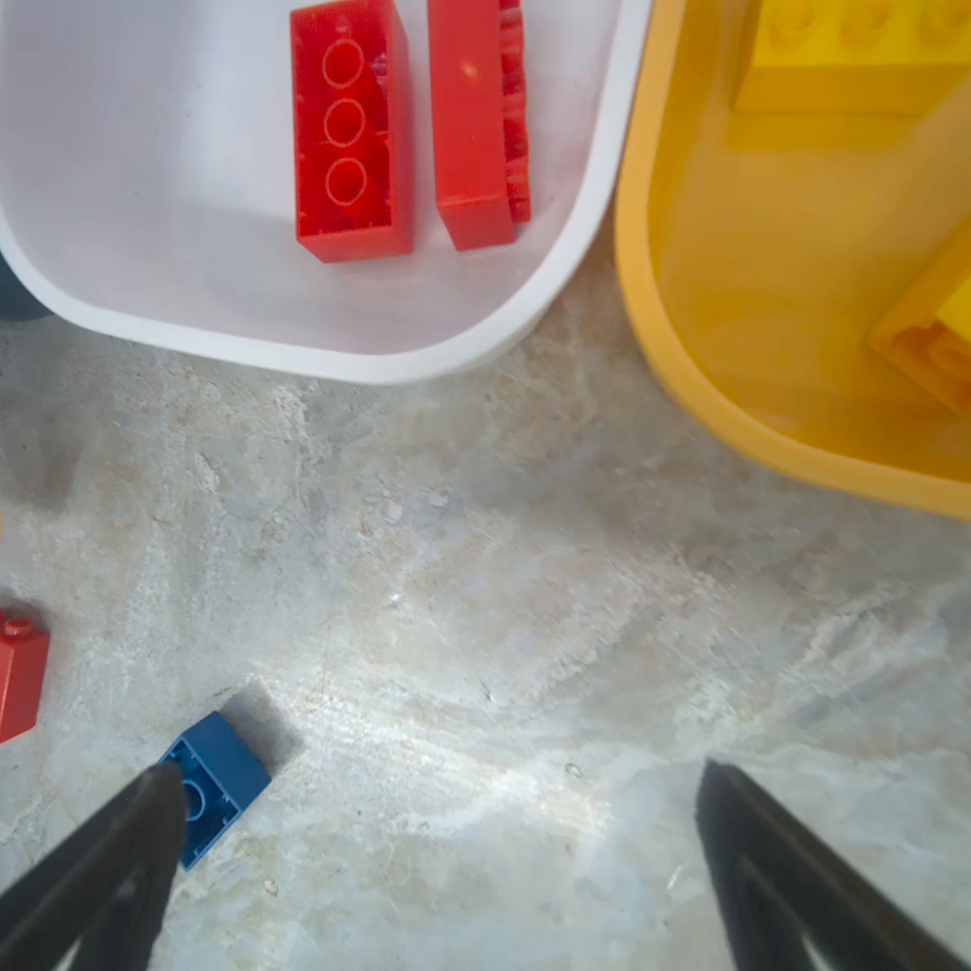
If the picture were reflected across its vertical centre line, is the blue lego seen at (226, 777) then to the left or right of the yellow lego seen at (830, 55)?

right

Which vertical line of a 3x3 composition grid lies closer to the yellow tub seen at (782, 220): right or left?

right

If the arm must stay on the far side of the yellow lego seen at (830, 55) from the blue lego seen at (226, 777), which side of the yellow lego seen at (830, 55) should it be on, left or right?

right

